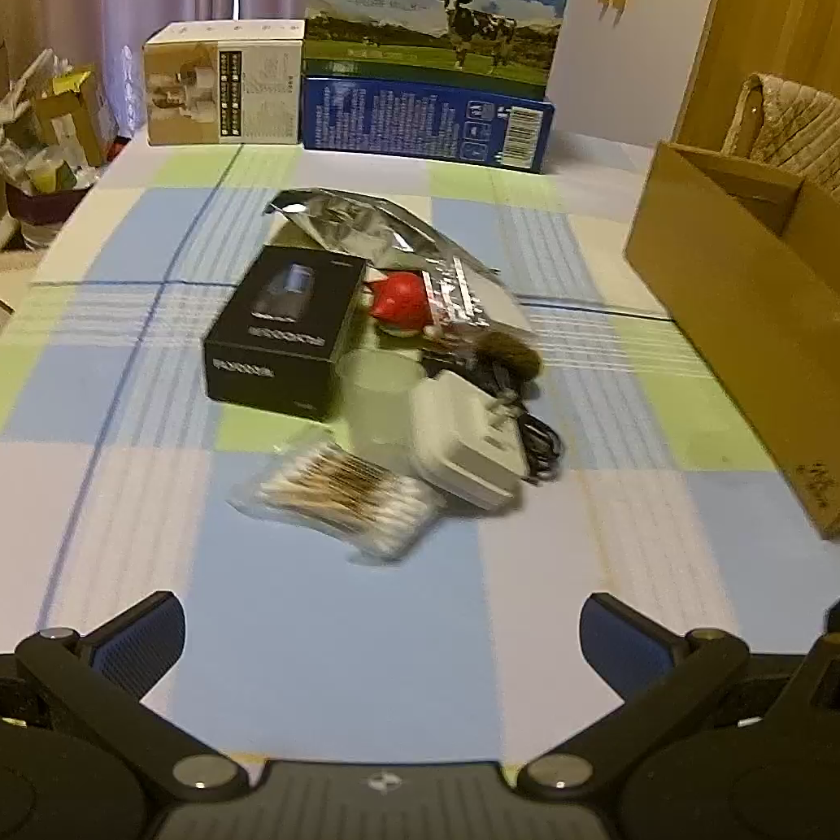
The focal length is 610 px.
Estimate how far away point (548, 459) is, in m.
0.346
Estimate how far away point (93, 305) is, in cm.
42.2
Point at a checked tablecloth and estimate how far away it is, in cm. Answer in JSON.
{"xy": [319, 602], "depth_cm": 28.6}
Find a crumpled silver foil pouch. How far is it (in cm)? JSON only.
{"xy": [344, 224], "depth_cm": 46.4}
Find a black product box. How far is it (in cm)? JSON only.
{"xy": [283, 334], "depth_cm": 34.8}
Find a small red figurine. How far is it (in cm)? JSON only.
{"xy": [401, 302], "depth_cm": 39.6}
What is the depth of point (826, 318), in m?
0.307
